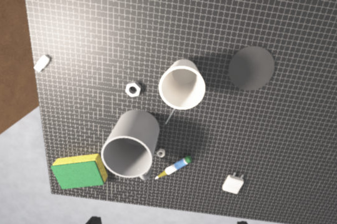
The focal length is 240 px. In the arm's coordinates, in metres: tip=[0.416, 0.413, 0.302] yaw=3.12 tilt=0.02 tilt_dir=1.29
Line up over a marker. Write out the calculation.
Marker: at (175, 166)
Where the gripper would land: (186, 61)
Gap right in the picture: about -0.019 m
Gap up in the picture: about -0.238 m
Picture right, in the arm's axes = (cos(yaw), sin(yaw)) = (cos(3.12), sin(3.12)) = (-1.000, 0.022)
Picture up, in the arm's axes = (-sin(yaw), cos(yaw)) = (-0.022, -1.000)
Move = gap right * picture right + gap up * picture up = -0.019 * (-1.000, 0.022) + (-0.238) * (-0.022, -1.000) = (0.024, 0.238) m
New position = tip + move = (0.416, 0.413) + (0.024, 0.238) = (0.440, 0.651) m
Distance to move = sqrt(0.024^2 + 0.238^2) = 0.239 m
Lined up before the move (within 0.02 m)? 0.239 >= 0.02, so no
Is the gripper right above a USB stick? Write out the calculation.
USB stick: at (42, 63)
Where the gripper would land: (186, 61)
Gap right in the picture: about -0.271 m
Gap up in the picture: about -0.008 m
Picture right, in the arm's axes = (cos(yaw), sin(yaw)) = (cos(3.12), sin(3.12)) = (-1.000, 0.022)
Picture up, in the arm's axes = (-sin(yaw), cos(yaw)) = (-0.022, -1.000)
Move = gap right * picture right + gap up * picture up = -0.271 * (-1.000, 0.022) + (-0.008) * (-0.022, -1.000) = (0.271, 0.002) m
New position = tip + move = (0.416, 0.413) + (0.271, 0.002) = (0.687, 0.415) m
Distance to move = sqrt(0.271^2 + 0.002^2) = 0.271 m
Lined up (within 0.02 m)? 0.271 >= 0.02, so no
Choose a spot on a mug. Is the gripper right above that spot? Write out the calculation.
Mug: at (130, 150)
Where the gripper would land: (186, 61)
Gap right in the picture: about -0.115 m
Gap up in the picture: about -0.189 m
Picture right, in the arm's axes = (cos(yaw), sin(yaw)) = (cos(3.12), sin(3.12)) = (-1.000, 0.022)
Picture up, in the arm's axes = (-sin(yaw), cos(yaw)) = (-0.022, -1.000)
Move = gap right * picture right + gap up * picture up = -0.115 * (-1.000, 0.022) + (-0.189) * (-0.022, -1.000) = (0.119, 0.186) m
New position = tip + move = (0.416, 0.413) + (0.119, 0.186) = (0.535, 0.599) m
Distance to move = sqrt(0.119^2 + 0.186^2) = 0.221 m
Lined up (within 0.02 m)? 0.221 >= 0.02, so no
